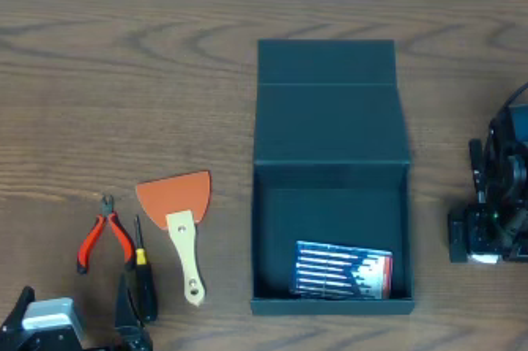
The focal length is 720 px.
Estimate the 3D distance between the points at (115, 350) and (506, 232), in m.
0.439
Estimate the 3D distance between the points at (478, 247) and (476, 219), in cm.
3.6
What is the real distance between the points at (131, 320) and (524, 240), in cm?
43.8
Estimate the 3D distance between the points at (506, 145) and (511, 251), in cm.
13.3
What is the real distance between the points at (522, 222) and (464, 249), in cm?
11.0
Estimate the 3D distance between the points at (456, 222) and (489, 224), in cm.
4.7
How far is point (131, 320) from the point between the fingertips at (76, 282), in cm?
9.7
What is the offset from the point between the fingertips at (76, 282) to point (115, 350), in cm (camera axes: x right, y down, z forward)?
6.0, 6.1, -6.7
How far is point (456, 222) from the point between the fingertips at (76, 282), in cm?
44.5
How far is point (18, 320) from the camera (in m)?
0.709
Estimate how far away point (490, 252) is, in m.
0.844
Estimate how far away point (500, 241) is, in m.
0.835
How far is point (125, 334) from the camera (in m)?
0.704
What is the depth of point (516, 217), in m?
0.775
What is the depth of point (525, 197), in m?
0.708
